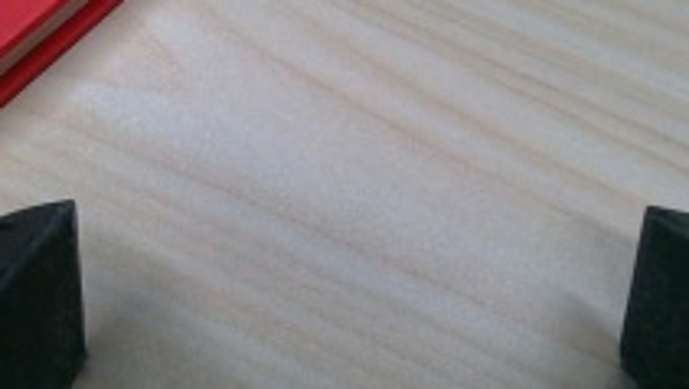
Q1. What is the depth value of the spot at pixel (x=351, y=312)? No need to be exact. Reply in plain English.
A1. The spot at pixel (x=351, y=312) sits about 11 centimeters away.

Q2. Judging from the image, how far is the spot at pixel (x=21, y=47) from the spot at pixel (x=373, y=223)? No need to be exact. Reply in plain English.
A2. My estimate is 7 centimeters.

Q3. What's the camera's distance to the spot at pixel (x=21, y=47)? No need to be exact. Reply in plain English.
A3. 11 centimeters or so.

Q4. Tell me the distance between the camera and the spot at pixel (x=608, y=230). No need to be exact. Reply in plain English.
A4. Roughly 12 centimeters from the viewpoint.

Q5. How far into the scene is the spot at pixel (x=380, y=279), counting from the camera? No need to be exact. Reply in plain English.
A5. Roughly 11 centimeters from the viewpoint.

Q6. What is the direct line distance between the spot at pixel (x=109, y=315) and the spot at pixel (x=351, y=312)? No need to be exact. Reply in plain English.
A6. They're about 4 centimeters apart.

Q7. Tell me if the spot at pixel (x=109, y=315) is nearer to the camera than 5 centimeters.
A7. nope

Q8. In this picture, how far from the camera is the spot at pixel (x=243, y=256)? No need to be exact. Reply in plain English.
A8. Estimated at 11 centimeters.

